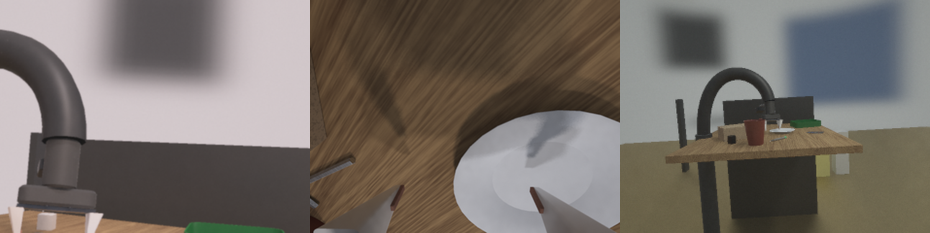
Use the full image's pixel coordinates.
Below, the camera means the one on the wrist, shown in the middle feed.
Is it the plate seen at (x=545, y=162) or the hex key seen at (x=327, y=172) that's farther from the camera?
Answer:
the hex key
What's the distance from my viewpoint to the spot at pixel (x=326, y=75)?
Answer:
13.0 cm
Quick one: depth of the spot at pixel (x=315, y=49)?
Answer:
12.2 cm
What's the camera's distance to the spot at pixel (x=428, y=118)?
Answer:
14.0 cm
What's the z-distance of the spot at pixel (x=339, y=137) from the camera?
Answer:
15.5 cm
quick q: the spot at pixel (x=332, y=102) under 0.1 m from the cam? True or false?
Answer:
false
